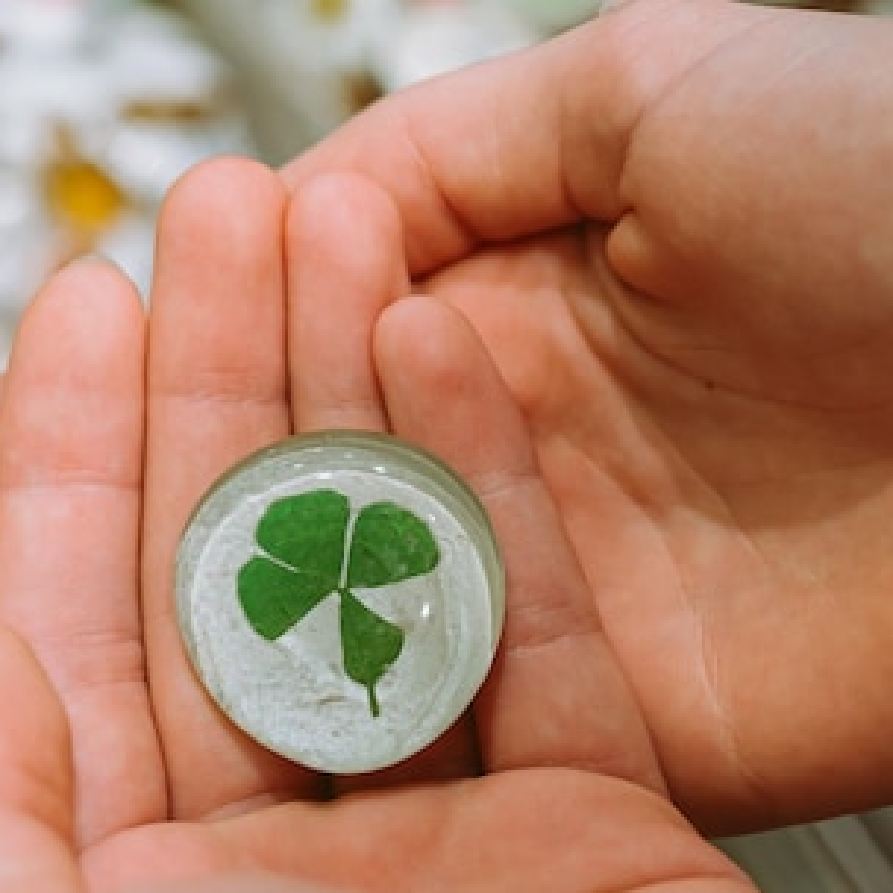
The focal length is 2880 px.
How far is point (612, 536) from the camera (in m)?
0.31
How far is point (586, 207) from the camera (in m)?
0.30
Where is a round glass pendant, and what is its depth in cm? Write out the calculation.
Location: (342, 597)
Opposite edges: (309, 433), (374, 768)
Size in pixels = sqrt((374 - 309)^2 + (768 - 433)^2) = 341 px
Real size: about 3.5 cm
Depth = focal length * real size / size in pixels = 2880 * 3.5 / 341 = 29.6 cm
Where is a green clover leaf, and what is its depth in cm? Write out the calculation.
Location: (336, 571)
Opposite edges: (257, 527), (406, 635)
Size in pixels = sqrt((406 - 257)^2 + (635 - 527)^2) = 184 px
Real size: about 1.9 cm
Depth = focal length * real size / size in pixels = 2880 * 1.9 / 184 = 29.7 cm
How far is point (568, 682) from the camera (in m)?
0.29
